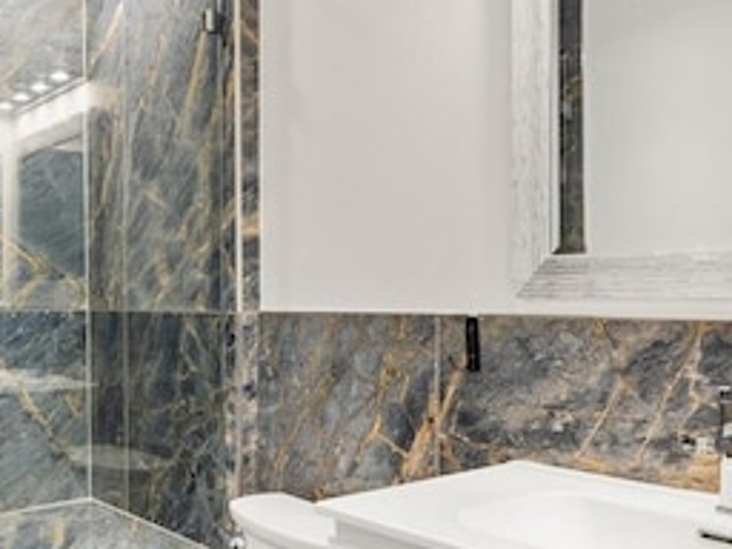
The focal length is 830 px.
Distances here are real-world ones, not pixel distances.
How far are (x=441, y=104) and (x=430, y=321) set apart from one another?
47 cm

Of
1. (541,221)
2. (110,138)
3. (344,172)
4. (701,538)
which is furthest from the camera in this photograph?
(110,138)

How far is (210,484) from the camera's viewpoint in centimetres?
222

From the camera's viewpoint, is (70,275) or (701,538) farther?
(70,275)

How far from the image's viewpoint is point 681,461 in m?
1.41

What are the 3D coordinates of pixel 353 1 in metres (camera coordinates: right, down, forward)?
(-0.04, -0.65, 2.01)

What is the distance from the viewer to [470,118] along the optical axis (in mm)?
1750

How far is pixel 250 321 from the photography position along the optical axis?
7.27 ft

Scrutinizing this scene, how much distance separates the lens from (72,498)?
267 centimetres

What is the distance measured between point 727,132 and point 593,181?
234mm

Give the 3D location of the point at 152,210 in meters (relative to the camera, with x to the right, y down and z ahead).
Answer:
(-0.68, -0.20, 2.55)

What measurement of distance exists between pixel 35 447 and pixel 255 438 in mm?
930

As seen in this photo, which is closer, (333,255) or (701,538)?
(701,538)

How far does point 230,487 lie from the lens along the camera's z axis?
214 cm

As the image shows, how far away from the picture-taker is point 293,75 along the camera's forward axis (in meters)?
2.17

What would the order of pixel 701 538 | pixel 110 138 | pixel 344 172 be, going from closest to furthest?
pixel 701 538 → pixel 344 172 → pixel 110 138

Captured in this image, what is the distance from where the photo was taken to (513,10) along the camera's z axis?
165 cm

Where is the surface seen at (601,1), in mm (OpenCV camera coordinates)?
(412, -485, 1556)

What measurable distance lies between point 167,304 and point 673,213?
5.06 feet

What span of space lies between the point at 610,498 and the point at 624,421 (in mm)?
151

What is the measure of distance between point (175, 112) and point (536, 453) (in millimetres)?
1488

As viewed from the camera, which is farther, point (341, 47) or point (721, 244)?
point (341, 47)

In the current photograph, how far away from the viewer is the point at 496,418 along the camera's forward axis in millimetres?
1679
